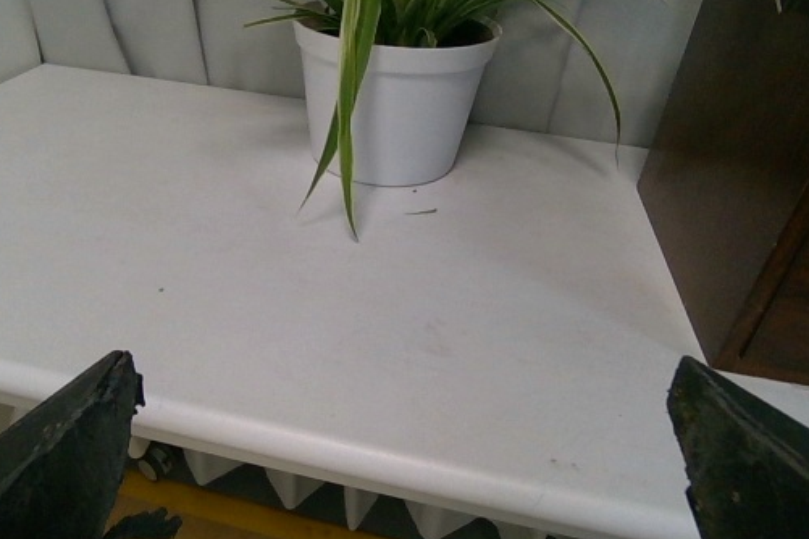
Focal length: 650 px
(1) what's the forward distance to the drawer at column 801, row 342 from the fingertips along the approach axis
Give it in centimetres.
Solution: About 21.7 centimetres.
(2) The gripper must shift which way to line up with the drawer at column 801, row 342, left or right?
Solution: Right.
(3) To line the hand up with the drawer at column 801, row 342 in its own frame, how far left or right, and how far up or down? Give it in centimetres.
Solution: Right 26.0 centimetres / down 16.3 centimetres.
